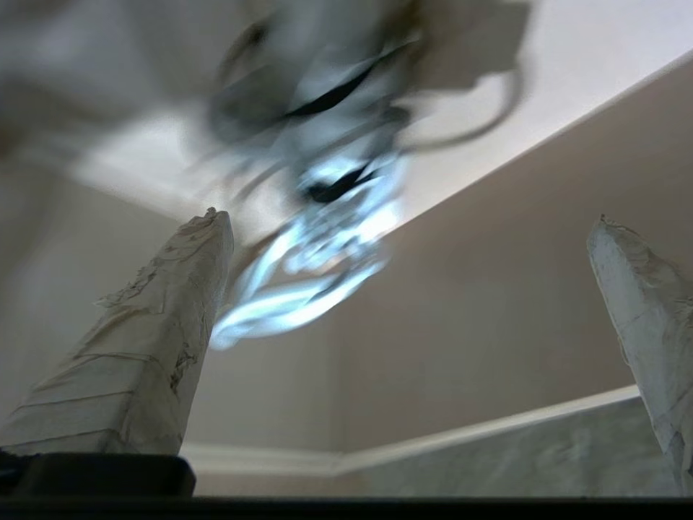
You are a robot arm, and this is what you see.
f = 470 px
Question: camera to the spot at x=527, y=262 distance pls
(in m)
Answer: 0.22 meters

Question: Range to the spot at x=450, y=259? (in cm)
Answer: 25 centimeters

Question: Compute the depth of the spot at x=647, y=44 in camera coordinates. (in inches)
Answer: 8 inches

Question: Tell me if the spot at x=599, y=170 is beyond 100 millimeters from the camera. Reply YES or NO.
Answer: YES

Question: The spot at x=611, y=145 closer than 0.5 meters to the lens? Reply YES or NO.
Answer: YES

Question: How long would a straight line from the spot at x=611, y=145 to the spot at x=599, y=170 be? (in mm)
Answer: 13 millimeters

